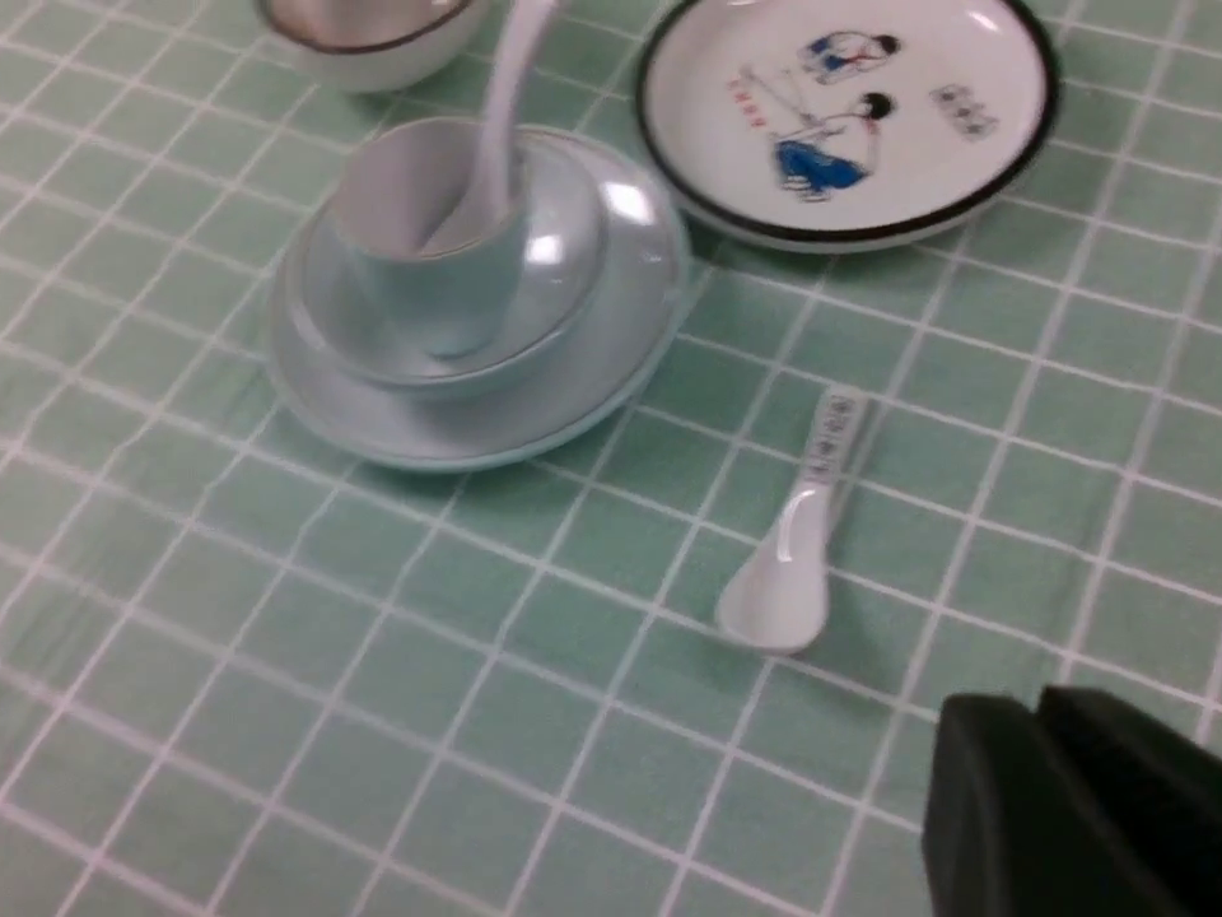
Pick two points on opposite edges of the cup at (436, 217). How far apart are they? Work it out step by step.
Actual size ~ 9.0 cm
Opposite edges: (401, 125), (486, 345)
Size in pixels = sqrt((486 - 401)**2 + (345 - 125)**2) = 236 px
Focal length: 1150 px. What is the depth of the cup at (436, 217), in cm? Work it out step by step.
Distance from the camera = focal length * actual size / size in pixels = 1150 * 9.0 / 236 = 43.9 cm
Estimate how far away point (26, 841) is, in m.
0.412
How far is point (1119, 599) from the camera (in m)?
0.418
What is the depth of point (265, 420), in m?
0.492
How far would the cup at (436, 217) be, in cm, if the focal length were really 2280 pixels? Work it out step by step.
Distance from the camera = focal length * actual size / size in pixels = 2280 * 9.0 / 236 = 86.9 cm
